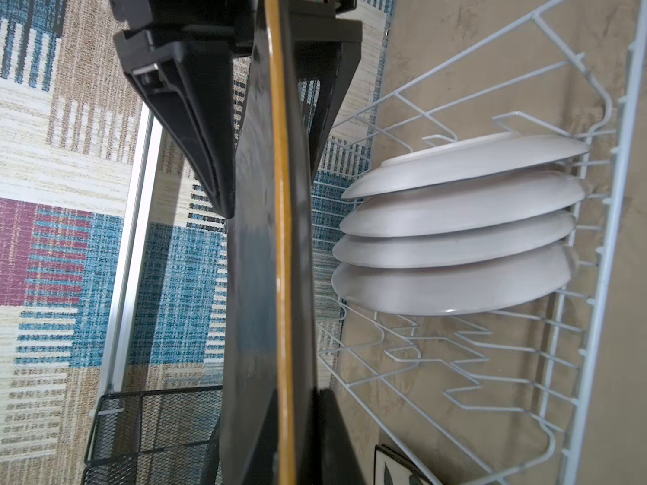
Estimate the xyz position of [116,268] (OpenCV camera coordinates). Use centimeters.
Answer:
(-28.6, 3.4, 38.2)

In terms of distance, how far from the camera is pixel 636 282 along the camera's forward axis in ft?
0.770

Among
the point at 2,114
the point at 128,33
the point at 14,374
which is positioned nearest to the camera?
the point at 128,33

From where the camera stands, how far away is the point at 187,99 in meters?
0.110

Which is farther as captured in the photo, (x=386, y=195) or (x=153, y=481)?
(x=153, y=481)

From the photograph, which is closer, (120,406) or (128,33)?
(128,33)

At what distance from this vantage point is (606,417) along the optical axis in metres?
0.239

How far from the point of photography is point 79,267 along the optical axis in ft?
1.310

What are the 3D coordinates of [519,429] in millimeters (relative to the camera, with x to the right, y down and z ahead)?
(183, 165, 287)

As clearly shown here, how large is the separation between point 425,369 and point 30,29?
667mm

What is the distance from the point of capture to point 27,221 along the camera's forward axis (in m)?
0.365

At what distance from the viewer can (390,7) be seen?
60.2 cm

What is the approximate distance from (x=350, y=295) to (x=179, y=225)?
1.142 ft

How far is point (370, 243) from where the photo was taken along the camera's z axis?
22.9 cm

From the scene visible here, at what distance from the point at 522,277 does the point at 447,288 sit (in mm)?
45

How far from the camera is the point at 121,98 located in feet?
1.340

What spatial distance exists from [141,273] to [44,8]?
13.98 inches

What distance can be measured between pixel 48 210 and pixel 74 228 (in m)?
0.037

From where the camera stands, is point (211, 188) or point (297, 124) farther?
point (211, 188)

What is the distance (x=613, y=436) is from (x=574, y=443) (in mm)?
122

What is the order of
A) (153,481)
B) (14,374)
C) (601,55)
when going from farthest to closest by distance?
(153,481) → (14,374) → (601,55)

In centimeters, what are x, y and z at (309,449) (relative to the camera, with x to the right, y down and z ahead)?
(-0.4, 4.6, 7.0)

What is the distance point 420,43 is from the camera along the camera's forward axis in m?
0.484
